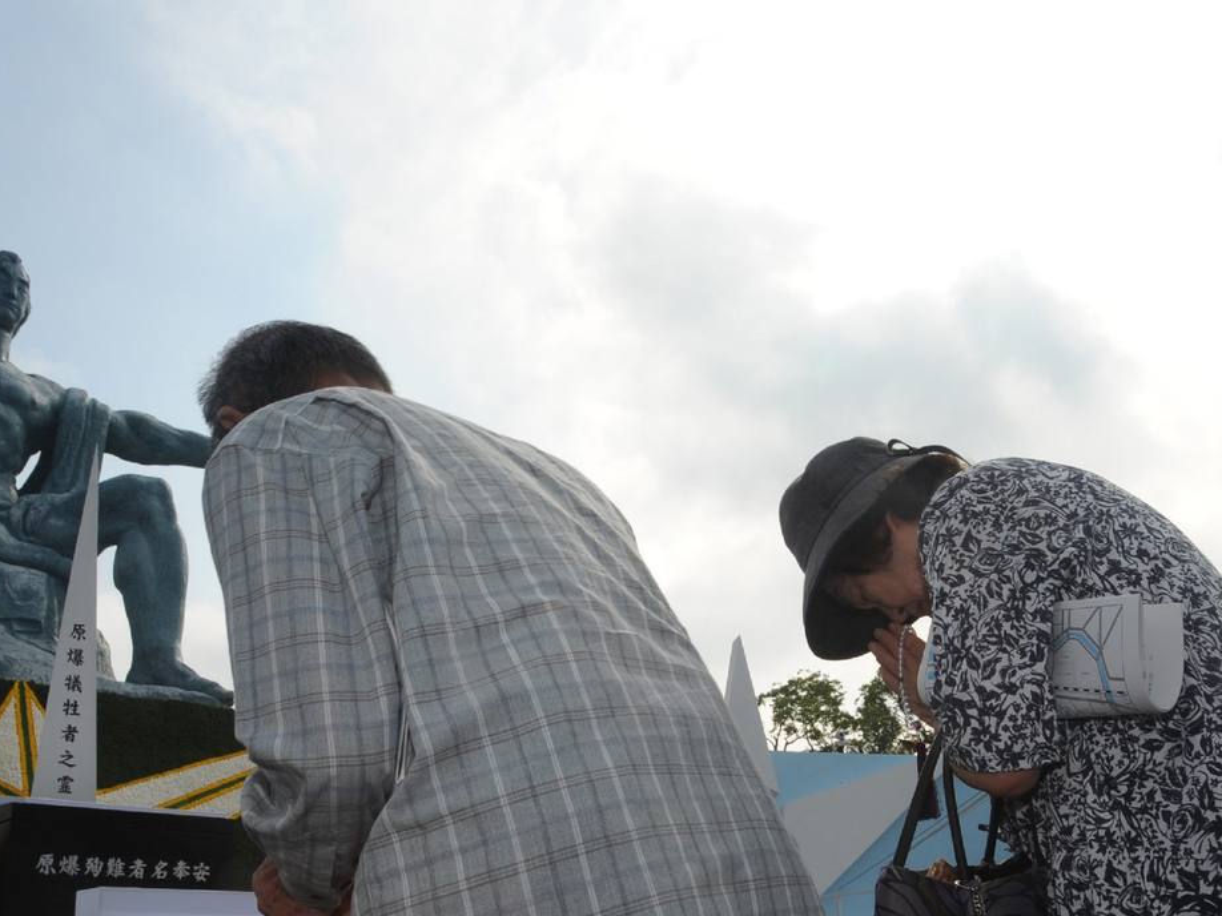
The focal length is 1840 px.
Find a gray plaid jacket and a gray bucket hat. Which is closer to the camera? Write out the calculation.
Gray plaid jacket: at (501, 783), depth ≈ 194.9 cm
Gray bucket hat: at (828, 522), depth ≈ 280.0 cm
Compare the depths: 194.9 < 280.0
Closer: gray plaid jacket
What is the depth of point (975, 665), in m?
2.30
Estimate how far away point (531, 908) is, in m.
1.91
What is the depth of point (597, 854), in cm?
193.6
